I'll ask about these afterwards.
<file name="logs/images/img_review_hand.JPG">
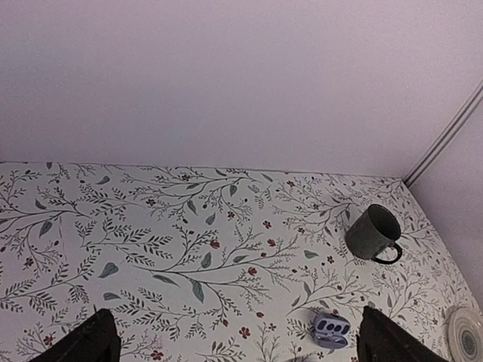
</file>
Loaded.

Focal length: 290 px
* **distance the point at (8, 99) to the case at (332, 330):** 61 cm
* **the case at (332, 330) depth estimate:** 40 cm
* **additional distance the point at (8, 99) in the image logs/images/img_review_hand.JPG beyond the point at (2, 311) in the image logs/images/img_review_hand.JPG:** 7 cm
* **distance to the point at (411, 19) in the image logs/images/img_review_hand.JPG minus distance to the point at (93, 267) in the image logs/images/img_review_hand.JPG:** 8 cm
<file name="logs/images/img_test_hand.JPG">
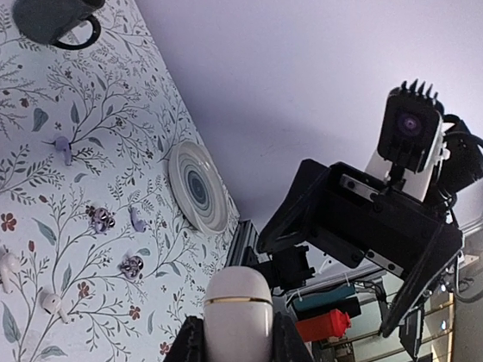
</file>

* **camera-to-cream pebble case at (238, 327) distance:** 8 cm
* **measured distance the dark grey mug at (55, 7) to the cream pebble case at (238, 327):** 34 cm
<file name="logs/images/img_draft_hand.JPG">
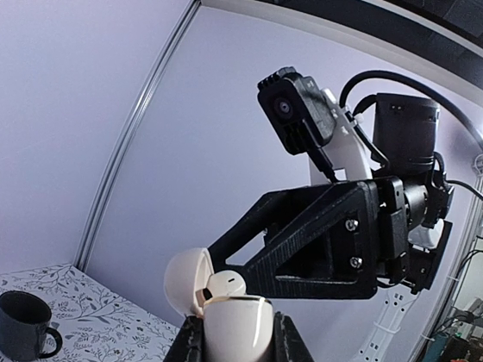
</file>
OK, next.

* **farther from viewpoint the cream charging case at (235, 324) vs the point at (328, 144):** The point at (328, 144)
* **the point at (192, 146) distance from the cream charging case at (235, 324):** 75 cm
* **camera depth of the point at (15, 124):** 44 cm
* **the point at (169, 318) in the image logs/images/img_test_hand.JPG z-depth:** 34 cm
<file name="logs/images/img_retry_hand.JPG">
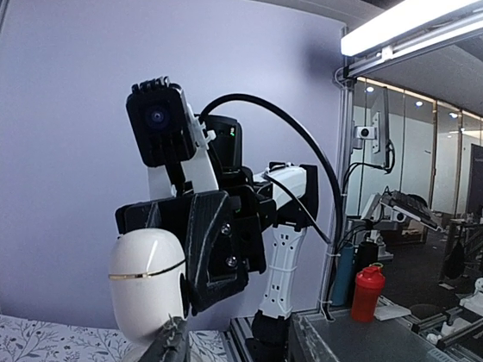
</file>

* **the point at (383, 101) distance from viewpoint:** 68 cm
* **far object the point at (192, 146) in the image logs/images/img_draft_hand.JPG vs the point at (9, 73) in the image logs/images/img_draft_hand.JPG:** The point at (192, 146) in the image logs/images/img_draft_hand.JPG
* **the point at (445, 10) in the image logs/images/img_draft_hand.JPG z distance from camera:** 169 cm
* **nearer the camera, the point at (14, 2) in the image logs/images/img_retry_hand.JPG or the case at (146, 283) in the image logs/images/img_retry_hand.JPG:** The case at (146, 283) in the image logs/images/img_retry_hand.JPG
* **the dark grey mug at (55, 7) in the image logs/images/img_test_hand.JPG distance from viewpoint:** 23 cm
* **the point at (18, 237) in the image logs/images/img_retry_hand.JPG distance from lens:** 62 cm
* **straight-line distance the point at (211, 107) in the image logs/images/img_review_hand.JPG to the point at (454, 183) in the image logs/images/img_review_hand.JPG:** 78 cm
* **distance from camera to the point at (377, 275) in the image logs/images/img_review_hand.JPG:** 55 cm
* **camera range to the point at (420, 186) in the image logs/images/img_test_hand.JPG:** 22 cm
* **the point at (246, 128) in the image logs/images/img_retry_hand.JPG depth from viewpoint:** 75 cm
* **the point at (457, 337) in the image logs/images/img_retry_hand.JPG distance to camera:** 59 cm
